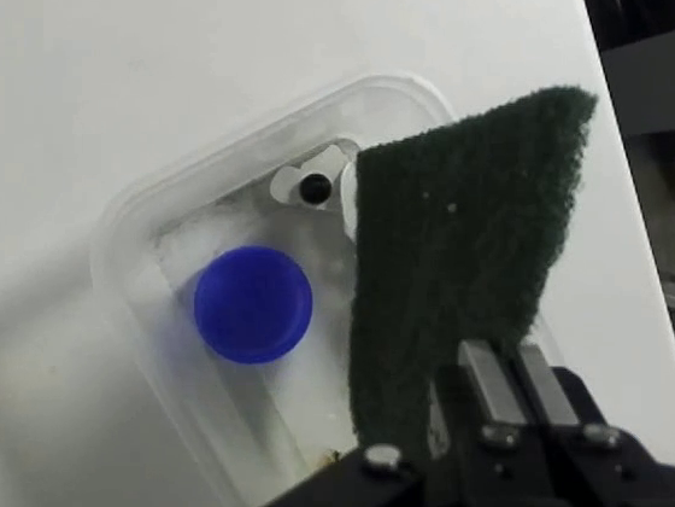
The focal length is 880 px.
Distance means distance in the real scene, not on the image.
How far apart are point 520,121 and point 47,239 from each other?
0.179m

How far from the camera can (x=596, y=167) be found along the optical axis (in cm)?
32.4

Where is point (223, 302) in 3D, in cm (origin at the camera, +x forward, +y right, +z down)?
(28.5, -3.7, 1.6)

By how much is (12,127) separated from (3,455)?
0.105 meters

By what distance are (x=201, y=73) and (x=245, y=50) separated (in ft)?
0.053

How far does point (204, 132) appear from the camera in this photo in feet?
0.957

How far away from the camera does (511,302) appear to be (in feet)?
0.531

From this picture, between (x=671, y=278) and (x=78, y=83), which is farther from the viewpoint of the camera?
(x=671, y=278)

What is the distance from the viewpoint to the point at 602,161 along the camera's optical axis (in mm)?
324

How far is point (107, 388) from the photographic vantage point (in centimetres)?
29.1

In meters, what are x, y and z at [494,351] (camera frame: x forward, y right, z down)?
(0.162, 0.029, 0.018)

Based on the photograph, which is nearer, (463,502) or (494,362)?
(463,502)

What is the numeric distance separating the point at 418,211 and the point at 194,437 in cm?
14.0

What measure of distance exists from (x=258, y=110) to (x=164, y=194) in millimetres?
42

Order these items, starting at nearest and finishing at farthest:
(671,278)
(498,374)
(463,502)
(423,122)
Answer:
(463,502) → (498,374) → (423,122) → (671,278)

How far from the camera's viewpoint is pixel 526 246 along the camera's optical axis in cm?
15.8

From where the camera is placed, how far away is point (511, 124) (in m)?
0.158

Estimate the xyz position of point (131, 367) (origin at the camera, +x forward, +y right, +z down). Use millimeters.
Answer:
(292, -68, 38)

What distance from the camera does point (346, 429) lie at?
30.8 cm

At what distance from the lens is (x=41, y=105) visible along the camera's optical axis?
28.1 centimetres

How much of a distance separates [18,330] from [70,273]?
0.024 meters

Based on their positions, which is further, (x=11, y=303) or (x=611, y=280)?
(x=611, y=280)

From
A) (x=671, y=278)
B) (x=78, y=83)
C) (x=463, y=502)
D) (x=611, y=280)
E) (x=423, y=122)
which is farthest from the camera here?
(x=671, y=278)
